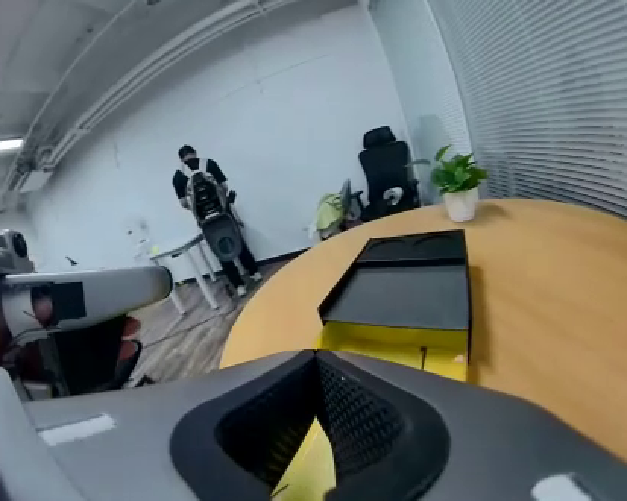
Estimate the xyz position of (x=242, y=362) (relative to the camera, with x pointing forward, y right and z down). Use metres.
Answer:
(0.388, -0.128, 0.203)

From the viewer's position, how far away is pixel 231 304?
2.275m

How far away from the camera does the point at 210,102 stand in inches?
89.70

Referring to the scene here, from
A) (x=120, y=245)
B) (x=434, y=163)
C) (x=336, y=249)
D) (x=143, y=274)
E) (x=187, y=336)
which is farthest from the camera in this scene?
(x=120, y=245)

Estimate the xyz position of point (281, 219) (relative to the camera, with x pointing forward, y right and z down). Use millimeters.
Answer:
(2758, -391, -377)

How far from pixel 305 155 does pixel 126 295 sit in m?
2.533

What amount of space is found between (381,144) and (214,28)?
2.104m

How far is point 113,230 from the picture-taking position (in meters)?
3.182

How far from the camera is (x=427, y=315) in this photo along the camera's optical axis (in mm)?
273

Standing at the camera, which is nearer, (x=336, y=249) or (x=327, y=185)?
(x=336, y=249)

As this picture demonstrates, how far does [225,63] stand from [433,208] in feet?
9.209

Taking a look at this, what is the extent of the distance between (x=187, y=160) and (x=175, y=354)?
5.884 ft

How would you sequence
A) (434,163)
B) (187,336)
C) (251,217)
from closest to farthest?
(434,163) < (187,336) < (251,217)

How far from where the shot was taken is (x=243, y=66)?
6.804ft

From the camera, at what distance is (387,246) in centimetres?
44.9

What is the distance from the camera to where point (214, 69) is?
2110 millimetres

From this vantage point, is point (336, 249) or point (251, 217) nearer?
point (336, 249)

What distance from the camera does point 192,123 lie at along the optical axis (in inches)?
94.55

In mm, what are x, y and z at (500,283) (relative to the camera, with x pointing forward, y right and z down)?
(343, 333, 64)

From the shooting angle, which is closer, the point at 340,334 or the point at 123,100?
the point at 340,334

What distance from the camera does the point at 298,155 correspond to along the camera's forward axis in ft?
7.932

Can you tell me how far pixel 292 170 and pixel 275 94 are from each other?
88.1 centimetres

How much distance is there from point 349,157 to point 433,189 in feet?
3.153
